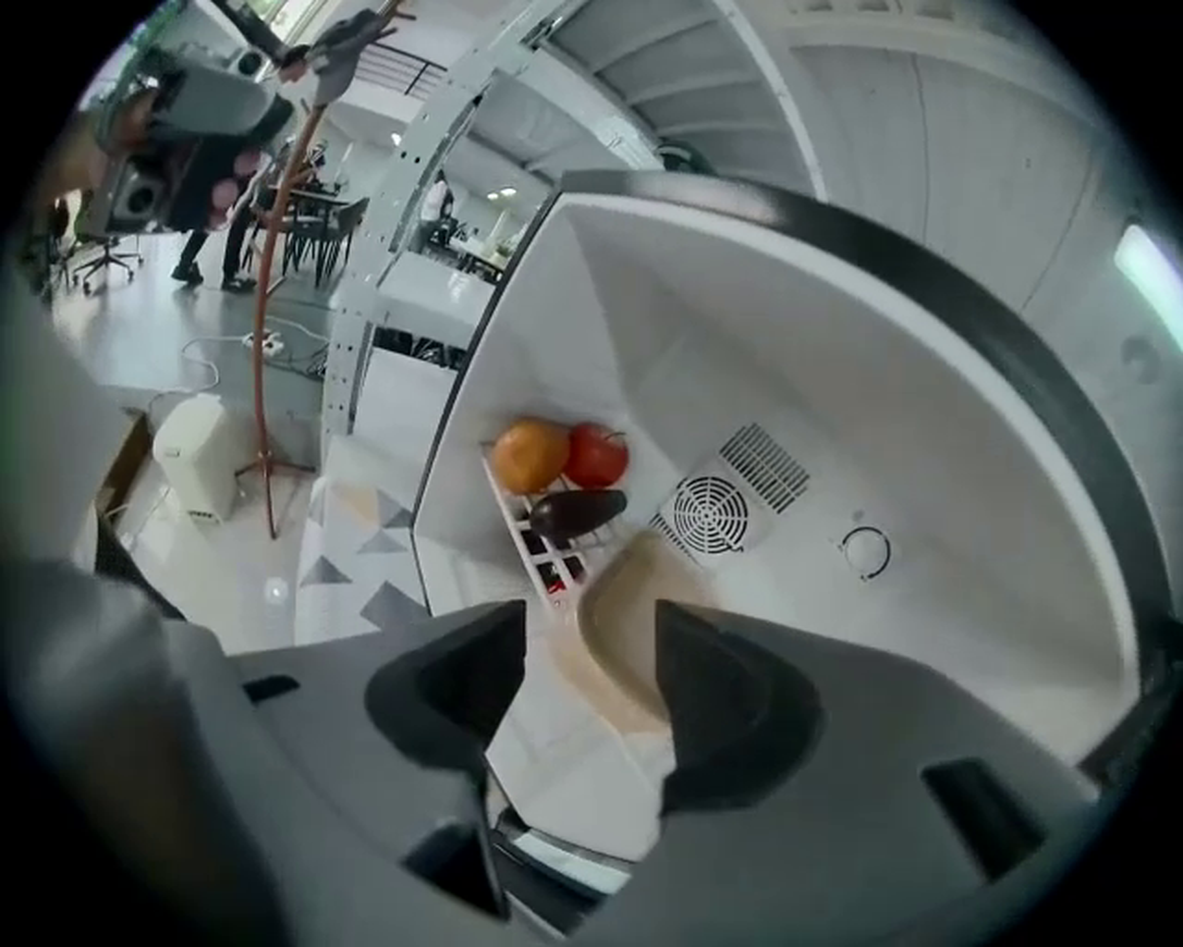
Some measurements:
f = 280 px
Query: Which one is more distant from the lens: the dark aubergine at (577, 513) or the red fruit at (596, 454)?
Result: red fruit
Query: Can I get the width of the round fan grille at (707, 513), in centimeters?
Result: 7.8
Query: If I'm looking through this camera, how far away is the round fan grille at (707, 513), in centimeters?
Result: 27.4
